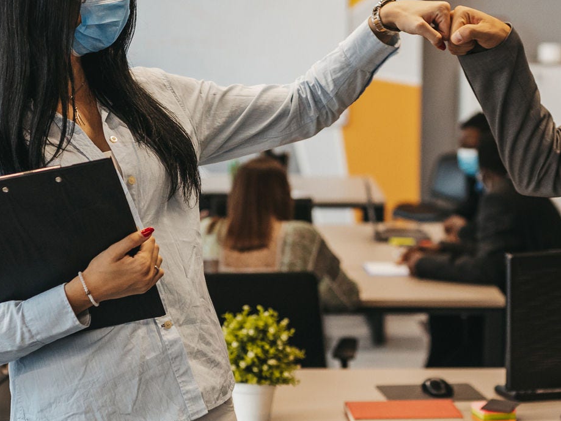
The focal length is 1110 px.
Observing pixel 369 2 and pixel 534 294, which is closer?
pixel 534 294

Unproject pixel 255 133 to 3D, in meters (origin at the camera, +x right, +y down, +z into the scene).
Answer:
(-0.04, -0.13, 1.84)

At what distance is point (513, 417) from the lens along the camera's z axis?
8.29ft

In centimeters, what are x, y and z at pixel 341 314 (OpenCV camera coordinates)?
(22, 38, 407)

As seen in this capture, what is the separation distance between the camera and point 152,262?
1.51m

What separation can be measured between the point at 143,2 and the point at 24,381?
6.39 meters

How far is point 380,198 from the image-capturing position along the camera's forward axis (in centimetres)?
657

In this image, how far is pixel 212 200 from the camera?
227 inches

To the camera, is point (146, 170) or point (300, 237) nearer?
point (146, 170)

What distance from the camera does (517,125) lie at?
5.60 feet

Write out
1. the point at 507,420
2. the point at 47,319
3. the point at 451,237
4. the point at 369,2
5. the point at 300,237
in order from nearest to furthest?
the point at 47,319
the point at 507,420
the point at 300,237
the point at 451,237
the point at 369,2

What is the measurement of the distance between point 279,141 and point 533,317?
3.28 feet

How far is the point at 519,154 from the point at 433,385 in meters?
1.15

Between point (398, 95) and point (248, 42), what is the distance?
1108 mm

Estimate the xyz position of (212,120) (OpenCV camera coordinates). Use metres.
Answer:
(-0.11, -0.14, 1.80)

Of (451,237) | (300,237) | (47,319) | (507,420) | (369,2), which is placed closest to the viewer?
(47,319)

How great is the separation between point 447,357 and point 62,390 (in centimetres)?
292

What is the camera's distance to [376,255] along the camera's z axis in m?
4.79

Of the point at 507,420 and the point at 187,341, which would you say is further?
the point at 507,420

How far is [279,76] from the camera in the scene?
25.8 ft

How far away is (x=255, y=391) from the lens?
2.50 metres

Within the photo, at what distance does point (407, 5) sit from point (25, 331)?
755 millimetres

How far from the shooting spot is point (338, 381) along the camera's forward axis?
9.51 ft
